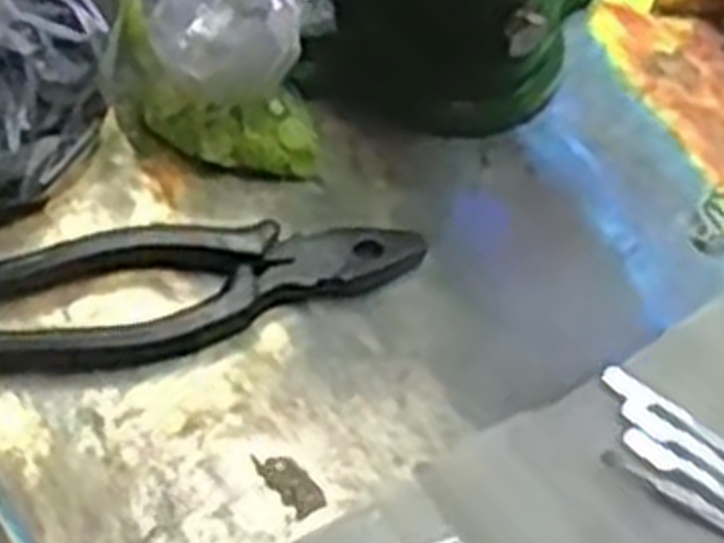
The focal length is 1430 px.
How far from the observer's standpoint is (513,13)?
1.847 feet

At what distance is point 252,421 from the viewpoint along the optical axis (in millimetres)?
500

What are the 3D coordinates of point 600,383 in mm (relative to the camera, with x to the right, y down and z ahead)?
(85, 40, 522)

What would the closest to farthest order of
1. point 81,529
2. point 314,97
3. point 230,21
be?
point 81,529 → point 230,21 → point 314,97

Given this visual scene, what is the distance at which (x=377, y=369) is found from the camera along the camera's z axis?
1.701 ft

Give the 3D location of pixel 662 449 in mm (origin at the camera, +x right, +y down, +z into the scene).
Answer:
(104, 62, 506)

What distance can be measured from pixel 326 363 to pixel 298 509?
57mm

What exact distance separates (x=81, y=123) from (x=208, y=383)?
0.114 metres

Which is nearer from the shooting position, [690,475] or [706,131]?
[690,475]

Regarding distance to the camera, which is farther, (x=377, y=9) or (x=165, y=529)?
(x=377, y=9)

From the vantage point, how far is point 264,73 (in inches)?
20.99

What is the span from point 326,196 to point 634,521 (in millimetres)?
170

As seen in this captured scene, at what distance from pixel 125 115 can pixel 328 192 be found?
8.7cm

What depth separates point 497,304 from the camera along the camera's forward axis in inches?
21.24

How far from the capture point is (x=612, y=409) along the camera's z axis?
1.690 ft

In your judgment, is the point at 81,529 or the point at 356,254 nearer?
the point at 81,529

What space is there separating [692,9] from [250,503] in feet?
0.980

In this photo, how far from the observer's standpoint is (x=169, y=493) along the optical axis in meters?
0.483

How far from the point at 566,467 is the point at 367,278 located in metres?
0.101

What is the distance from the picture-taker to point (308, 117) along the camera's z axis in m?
0.563

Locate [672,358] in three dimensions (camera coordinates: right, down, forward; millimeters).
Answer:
(111, 32, 526)

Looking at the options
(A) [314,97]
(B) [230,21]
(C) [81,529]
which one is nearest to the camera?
(C) [81,529]

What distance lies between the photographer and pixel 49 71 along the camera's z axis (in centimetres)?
51.6
